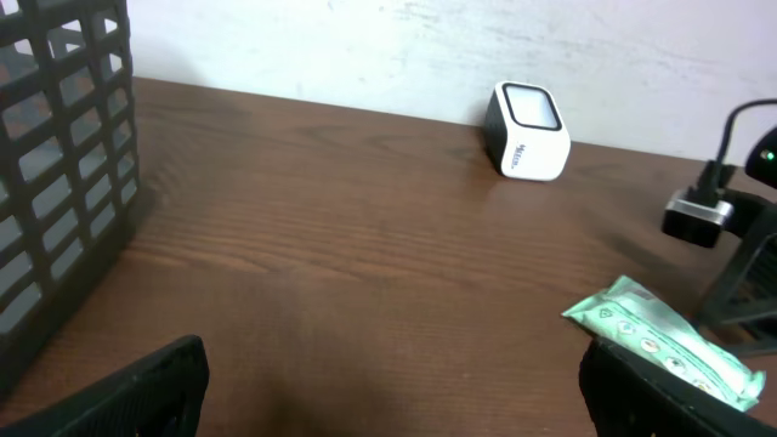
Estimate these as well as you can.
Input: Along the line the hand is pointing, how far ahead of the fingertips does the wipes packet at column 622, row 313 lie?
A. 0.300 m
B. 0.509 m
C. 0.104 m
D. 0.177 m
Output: D
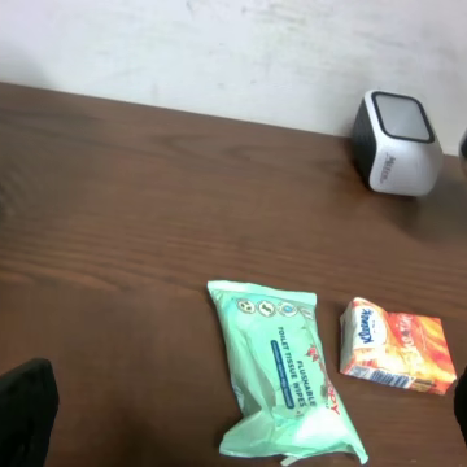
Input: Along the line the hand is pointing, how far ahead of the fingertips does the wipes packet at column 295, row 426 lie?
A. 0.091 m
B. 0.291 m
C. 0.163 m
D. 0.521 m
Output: A
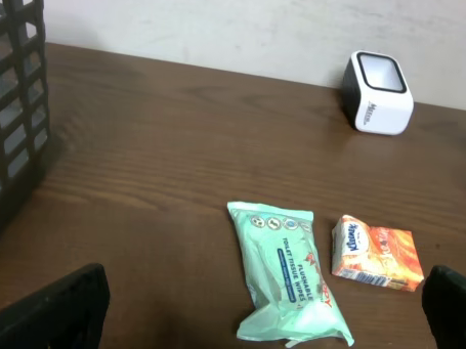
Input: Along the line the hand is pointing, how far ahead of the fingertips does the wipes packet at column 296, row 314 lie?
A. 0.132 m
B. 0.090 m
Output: B
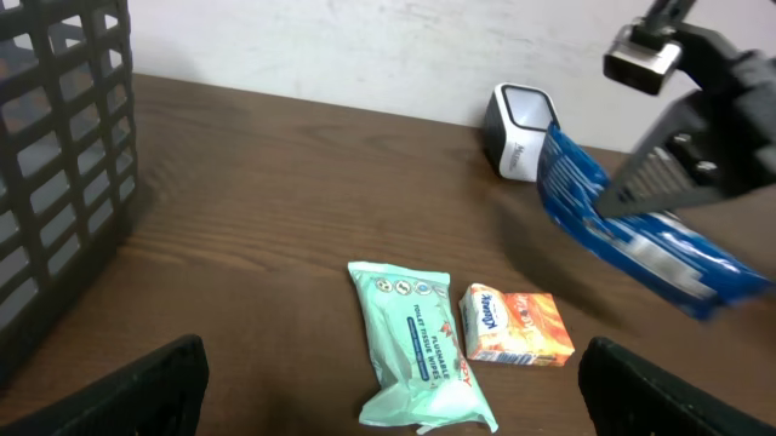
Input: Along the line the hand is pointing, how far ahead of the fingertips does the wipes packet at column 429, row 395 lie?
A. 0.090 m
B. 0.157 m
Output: A
